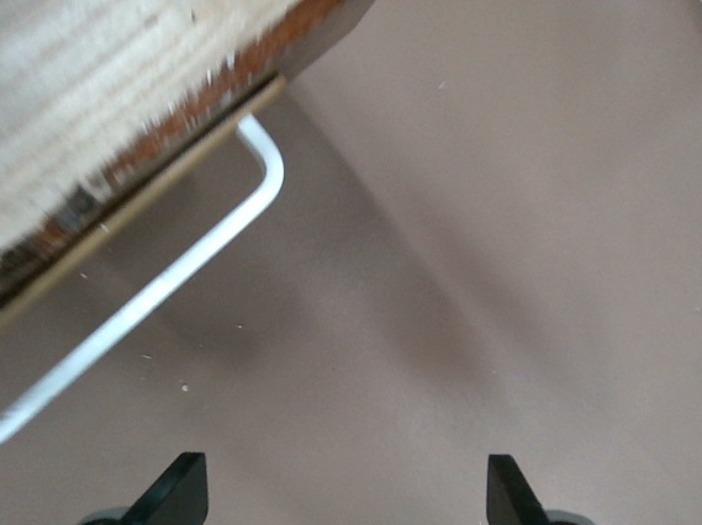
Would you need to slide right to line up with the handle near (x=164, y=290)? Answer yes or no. No.
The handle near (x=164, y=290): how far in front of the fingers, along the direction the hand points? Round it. About 16 centimeters.
